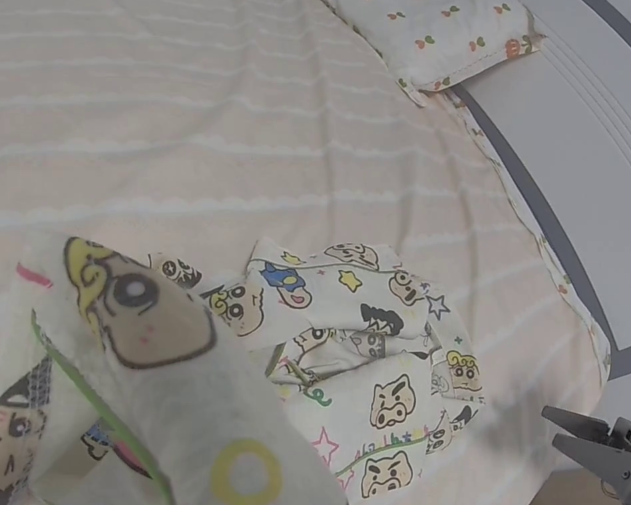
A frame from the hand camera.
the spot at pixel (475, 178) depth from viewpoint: 66 cm.
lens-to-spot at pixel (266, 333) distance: 22 cm.
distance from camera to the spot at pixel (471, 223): 54 cm.
